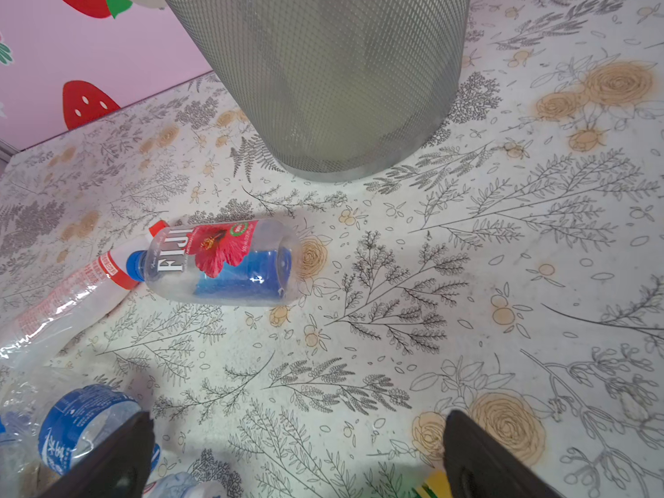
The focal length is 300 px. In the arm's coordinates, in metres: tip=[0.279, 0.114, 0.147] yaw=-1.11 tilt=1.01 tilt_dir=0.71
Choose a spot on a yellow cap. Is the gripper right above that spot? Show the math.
Yellow cap: pixel (435, 491)
Going straight down, the gripper lands at: (372, 436)
Gap right in the picture ≈ 0.036 m
Gap up in the picture ≈ -0.024 m
Picture right, in the arm's axes = (cos(yaw), sin(yaw)) = (cos(-1.11), sin(-1.11)) = (0.445, -0.896)
Picture up, in the arm's axes = (-sin(yaw), cos(yaw)) = (0.896, 0.445)
Move = gap right * picture right + gap up * picture up = 0.036 * (0.445, -0.896) + (-0.024) * (0.896, 0.445) = (-0.005, -0.043) m
Target = tip + move = (0.279, 0.114) + (-0.005, -0.043) = (0.274, 0.071) m
Length of the move = sqrt((-0.005)^2 + (-0.043)^2) = 0.043 m
Lined up (within 0.02 m)? 0.043 >= 0.02, so no
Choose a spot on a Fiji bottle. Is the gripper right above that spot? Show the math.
Fiji bottle: pixel (231, 263)
Going straight down, the gripper lands at: (372, 436)
Gap right in the picture ≈ -0.083 m
Gap up in the picture ≈ 0.107 m
Picture right, in the arm's axes = (cos(yaw), sin(yaw)) = (cos(-1.11), sin(-1.11)) = (0.445, -0.896)
Picture up, in the arm's axes = (-sin(yaw), cos(yaw)) = (0.896, 0.445)
Move = gap right * picture right + gap up * picture up = -0.083 * (0.445, -0.896) + 0.107 * (0.896, 0.445) = (0.059, 0.122) m
Target = tip + move = (0.279, 0.114) + (0.059, 0.122) = (0.338, 0.236) m
Length of the move = sqrt(0.059^2 + 0.122^2) = 0.136 m
Lined up (within 0.02 m)? 0.136 >= 0.02, so no
